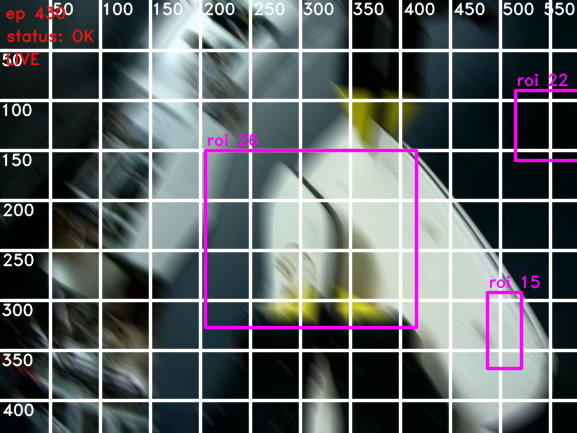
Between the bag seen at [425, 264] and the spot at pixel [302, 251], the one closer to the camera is the bag seen at [425, 264].
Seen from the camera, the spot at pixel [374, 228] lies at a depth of 13 cm.
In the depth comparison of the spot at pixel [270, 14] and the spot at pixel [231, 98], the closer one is the spot at pixel [270, 14].
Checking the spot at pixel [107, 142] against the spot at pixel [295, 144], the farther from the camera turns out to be the spot at pixel [107, 142].
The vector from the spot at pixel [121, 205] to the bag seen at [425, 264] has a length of 359 cm.
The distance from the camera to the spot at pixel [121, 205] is 289 cm.
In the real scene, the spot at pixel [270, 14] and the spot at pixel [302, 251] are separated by 557 cm, point to point.
